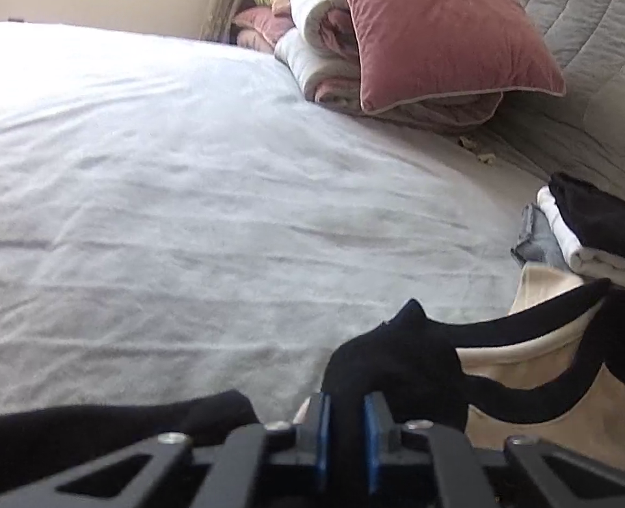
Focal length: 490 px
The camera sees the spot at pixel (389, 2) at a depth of 85.0 cm.
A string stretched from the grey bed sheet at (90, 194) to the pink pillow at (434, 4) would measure 73.7 cm.
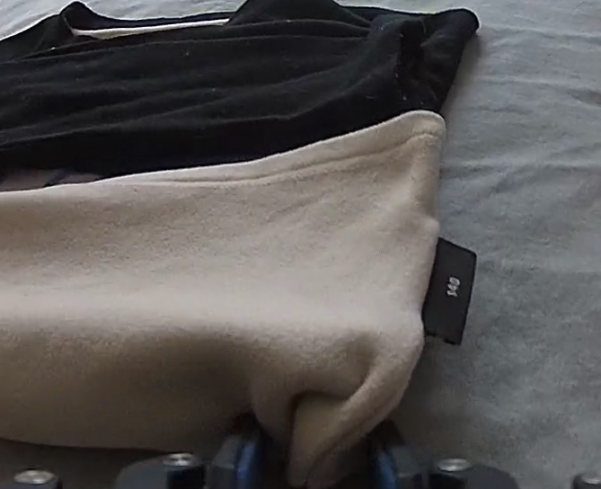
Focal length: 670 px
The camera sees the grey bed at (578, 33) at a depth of 32.5 cm.
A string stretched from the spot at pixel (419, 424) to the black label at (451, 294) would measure 3.5 cm.
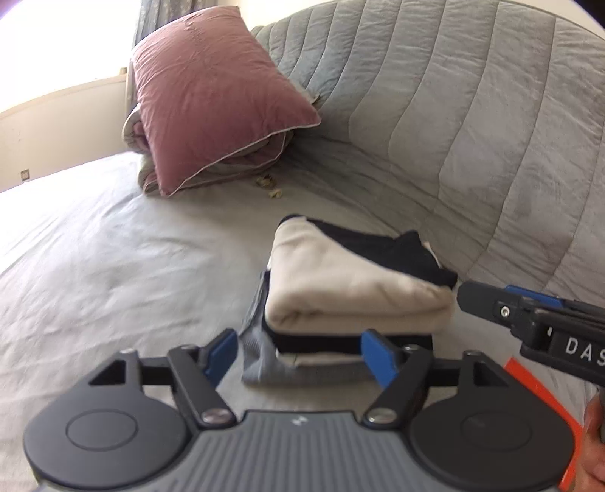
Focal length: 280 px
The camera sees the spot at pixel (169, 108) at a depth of 52.4 cm.
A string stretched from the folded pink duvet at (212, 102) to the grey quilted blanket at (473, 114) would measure 53.8 cm.
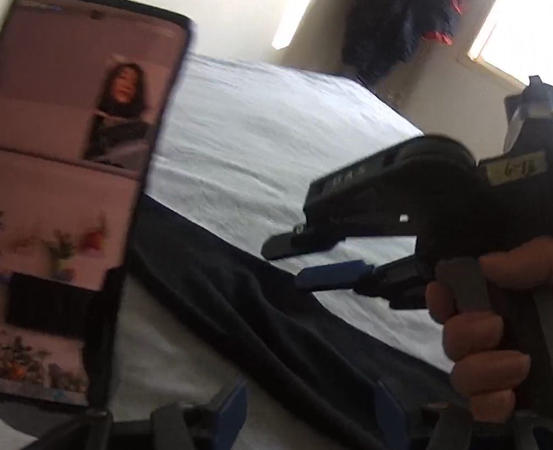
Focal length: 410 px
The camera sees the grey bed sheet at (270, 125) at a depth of 70.2 cm.
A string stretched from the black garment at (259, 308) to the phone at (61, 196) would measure 17.6 cm.
